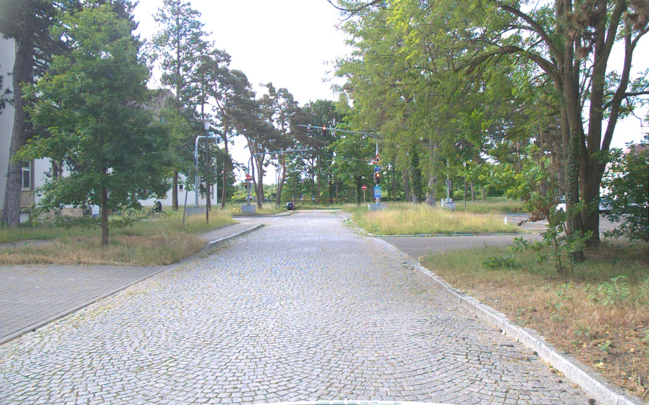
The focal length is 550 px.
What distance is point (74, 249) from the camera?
16.4 m

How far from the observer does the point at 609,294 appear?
6343mm

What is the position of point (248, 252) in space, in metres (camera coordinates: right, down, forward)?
(-2.48, 1.54, 16.61)

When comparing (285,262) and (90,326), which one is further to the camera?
(285,262)

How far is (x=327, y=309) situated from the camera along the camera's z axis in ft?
25.3

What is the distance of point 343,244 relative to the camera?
18.9m

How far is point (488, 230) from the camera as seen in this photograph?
24.3m

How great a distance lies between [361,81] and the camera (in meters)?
15.5

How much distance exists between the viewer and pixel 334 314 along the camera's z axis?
7.42m

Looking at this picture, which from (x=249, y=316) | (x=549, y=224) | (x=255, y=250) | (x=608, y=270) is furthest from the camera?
(x=255, y=250)

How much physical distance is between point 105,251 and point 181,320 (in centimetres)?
998

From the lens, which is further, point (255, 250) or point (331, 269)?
point (255, 250)

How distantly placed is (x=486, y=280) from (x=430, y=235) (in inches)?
574

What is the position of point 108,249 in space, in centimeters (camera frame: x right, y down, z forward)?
(-653, 143, 1610)

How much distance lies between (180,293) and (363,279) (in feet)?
11.5

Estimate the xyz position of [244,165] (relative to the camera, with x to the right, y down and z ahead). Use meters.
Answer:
(-9.97, -3.73, 64.16)

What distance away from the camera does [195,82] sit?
191 ft

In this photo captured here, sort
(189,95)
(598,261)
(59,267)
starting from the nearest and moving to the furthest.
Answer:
(598,261), (59,267), (189,95)

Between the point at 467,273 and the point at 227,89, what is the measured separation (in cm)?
5476

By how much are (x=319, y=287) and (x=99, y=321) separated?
3716 millimetres

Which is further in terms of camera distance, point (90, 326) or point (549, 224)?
point (549, 224)

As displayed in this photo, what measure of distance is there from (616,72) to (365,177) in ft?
209

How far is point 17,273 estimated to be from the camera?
41.0 ft
